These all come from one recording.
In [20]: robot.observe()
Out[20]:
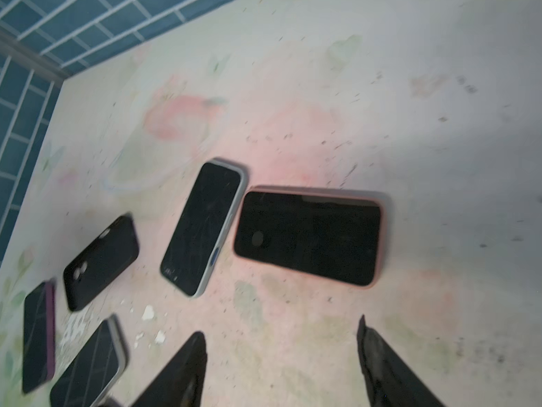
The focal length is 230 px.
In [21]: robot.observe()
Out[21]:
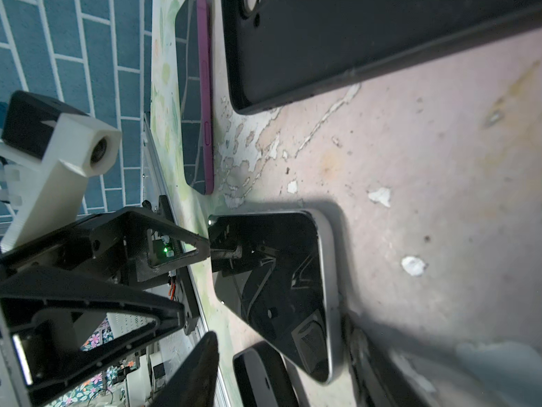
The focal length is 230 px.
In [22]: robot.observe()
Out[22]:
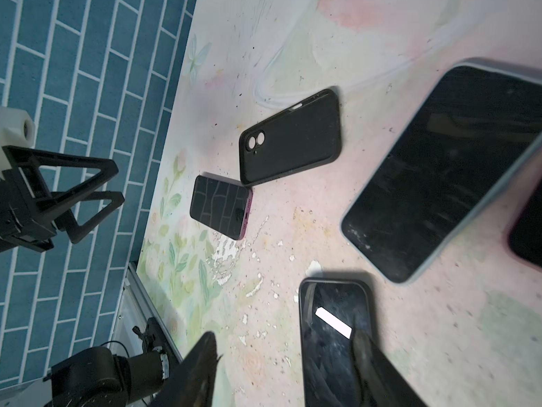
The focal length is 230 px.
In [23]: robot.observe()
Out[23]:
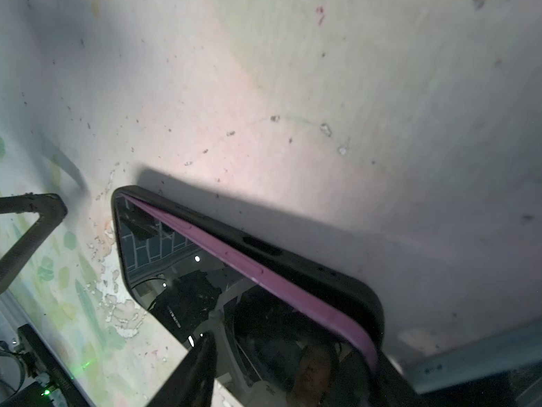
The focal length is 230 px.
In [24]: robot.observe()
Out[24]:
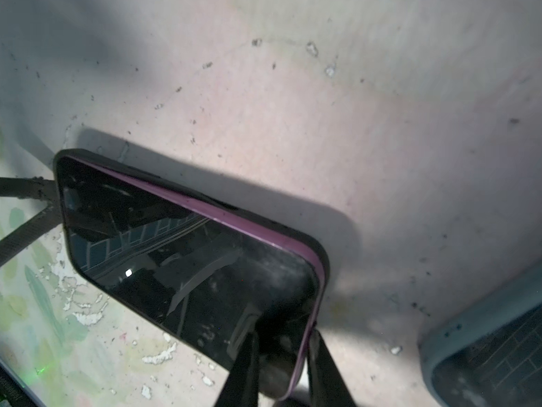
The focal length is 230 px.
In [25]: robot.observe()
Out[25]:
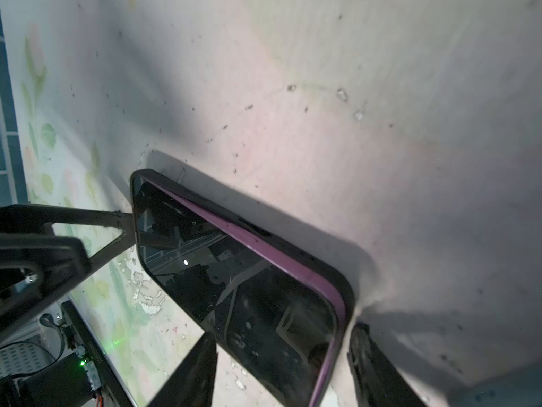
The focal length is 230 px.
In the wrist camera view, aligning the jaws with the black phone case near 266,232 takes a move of 1 centimetre to the left and 3 centimetres up.
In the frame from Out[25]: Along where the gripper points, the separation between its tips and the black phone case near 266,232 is 3 centimetres.
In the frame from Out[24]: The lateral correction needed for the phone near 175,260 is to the left.
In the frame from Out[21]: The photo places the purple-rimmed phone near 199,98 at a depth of 19 centimetres.
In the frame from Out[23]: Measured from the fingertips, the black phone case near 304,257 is 3 centimetres away.
